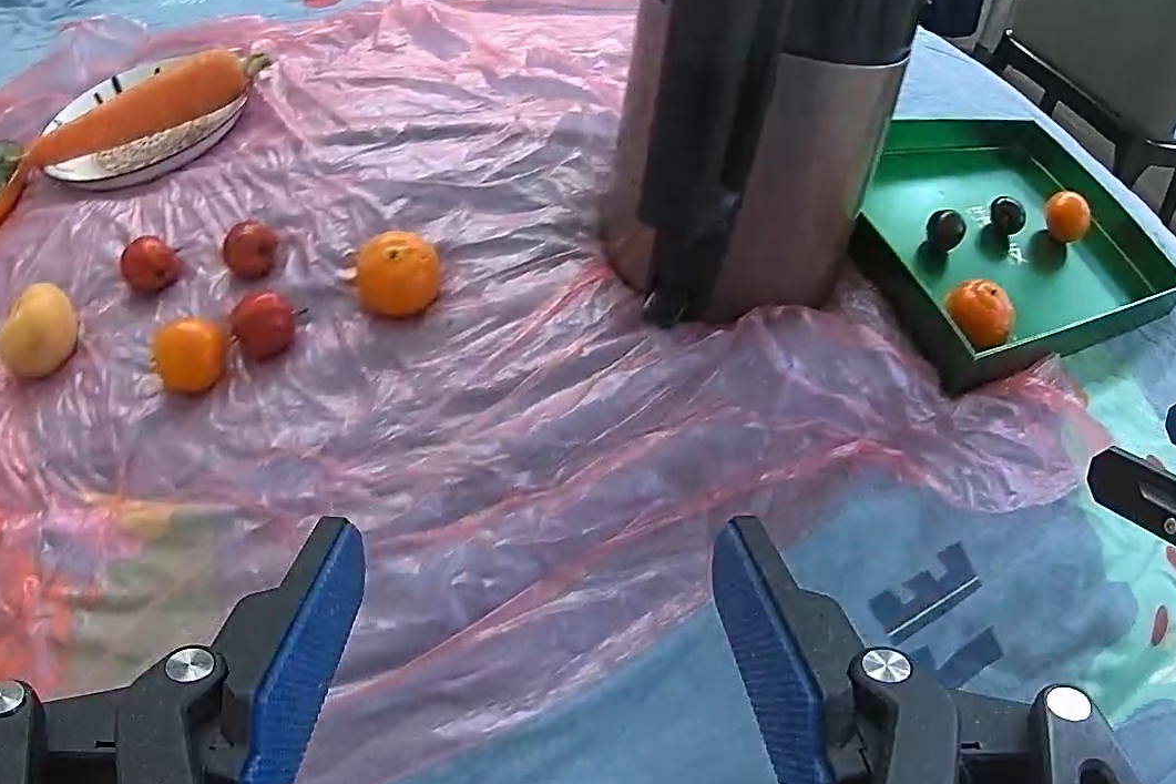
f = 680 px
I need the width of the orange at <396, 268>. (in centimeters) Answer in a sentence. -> For the orange at <396, 268>, the width is 4.2 cm.
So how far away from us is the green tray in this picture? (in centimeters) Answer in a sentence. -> Seen from the camera, the green tray lies at a depth of 37.4 cm.
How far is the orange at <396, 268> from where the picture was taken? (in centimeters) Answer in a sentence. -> The camera sees the orange at <396, 268> at a depth of 33.1 cm.
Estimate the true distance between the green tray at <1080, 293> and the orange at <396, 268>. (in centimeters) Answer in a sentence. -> From the green tray at <1080, 293> to the orange at <396, 268> it is 46.6 cm.
